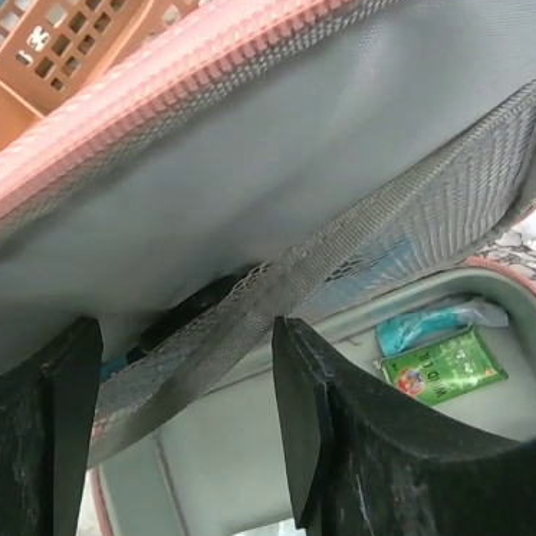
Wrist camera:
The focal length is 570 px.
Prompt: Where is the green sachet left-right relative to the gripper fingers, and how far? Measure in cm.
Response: It comes to 13.5 cm right.

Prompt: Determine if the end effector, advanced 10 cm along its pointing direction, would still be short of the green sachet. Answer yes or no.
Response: No.

